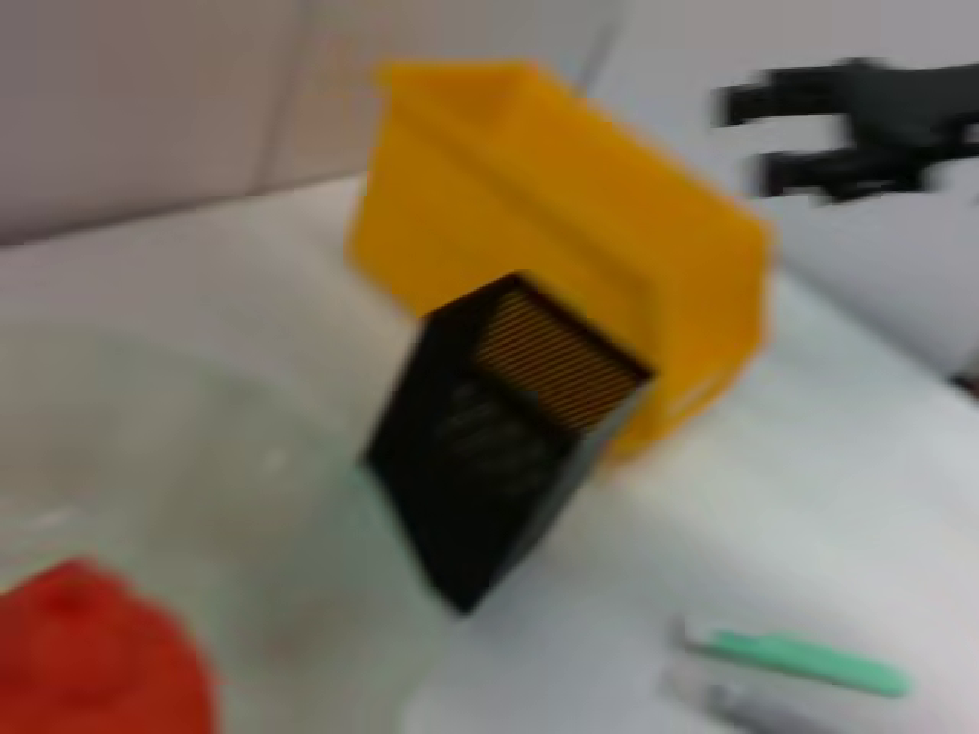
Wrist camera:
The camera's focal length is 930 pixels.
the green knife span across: 1.7 cm
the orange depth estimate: 22.9 cm
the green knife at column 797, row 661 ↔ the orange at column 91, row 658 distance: 31.1 cm
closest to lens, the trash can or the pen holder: The pen holder
